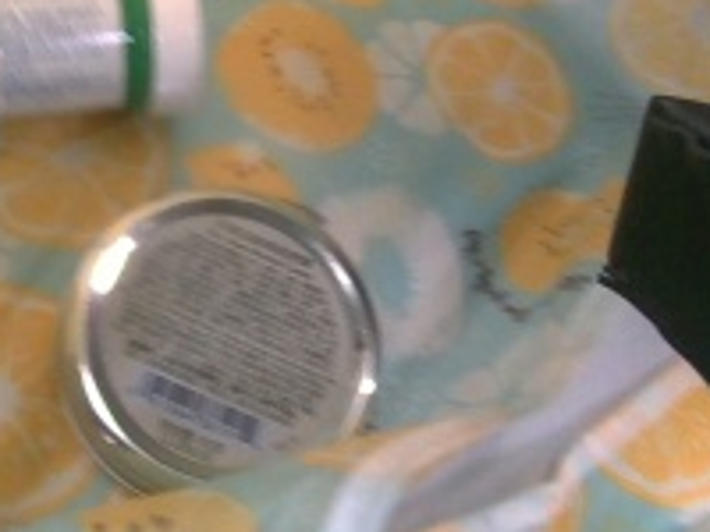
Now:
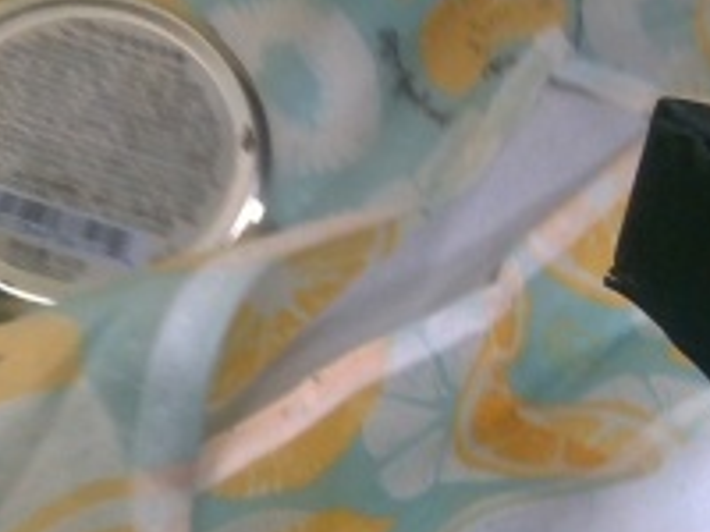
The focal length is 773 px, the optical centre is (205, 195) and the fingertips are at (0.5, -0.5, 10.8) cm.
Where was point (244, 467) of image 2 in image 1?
out of view
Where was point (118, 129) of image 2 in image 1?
[253, 325]
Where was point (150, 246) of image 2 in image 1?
[276, 434]
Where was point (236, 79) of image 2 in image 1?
[349, 280]
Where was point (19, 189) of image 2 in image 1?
[170, 374]
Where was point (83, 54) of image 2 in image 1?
[227, 255]
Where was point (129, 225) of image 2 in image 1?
[259, 413]
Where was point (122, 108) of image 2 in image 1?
[257, 305]
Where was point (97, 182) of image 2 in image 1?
[234, 372]
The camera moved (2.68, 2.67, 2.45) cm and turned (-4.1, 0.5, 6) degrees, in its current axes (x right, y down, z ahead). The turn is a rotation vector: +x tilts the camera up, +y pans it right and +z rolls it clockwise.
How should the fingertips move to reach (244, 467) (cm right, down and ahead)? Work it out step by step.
In image 1: out of view, so can't triangulate
Depth ≈ 14.4 cm
Right of the camera = (x − centre x) × depth / focal length = (244 − 205) × 14.4 / 773 = 0.7 cm
Down from the camera = (y − centre y) × depth / focal length = (467 − 195) × 14.4 / 773 = 5.1 cm
From the fingertips = (right, down, depth) − fingertips = (0.7, 5.1, 14.4) − (0.5, -0.5, 10.8) = (0.2, 5.6, 3.6) cm
Would closing now pinch that exact spot? no
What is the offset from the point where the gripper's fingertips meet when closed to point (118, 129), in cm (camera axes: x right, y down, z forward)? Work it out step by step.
In image 1: (253, 325)
Lens distortion: small
Without the rotation = (253, 325) rotated by (4.1, -0.5, -6) degrees = (256, 263)
Shift in x = 256 − 118 = 138 px
Pixels from centre = 256 − 205 = 51 px
Depth = (focal length × move right − pixels from centre × move ahead) / shift = (773 × 2.68 − 51 × 2.45) / 138 = (2071.64 − 124.95) / 138 = 1946.69 / 138 = 14.1 cm
Right of the camera = (x − centre x) × depth / focal length = (118 − 205) × 14.1 / 773 = -1.6 cm
Down from the camera = (y − centre y) × depth / focal length = (129 − 195) × 14.1 / 773 = -1.2 cm
From the fingertips = (right, down, depth) − fingertips = (-1.6, -1.2, 14.1) − (0.5, -0.5, 10.8) = (-2.1, -0.7, 3.3) cm
Would closing now pinch that exact spot? no
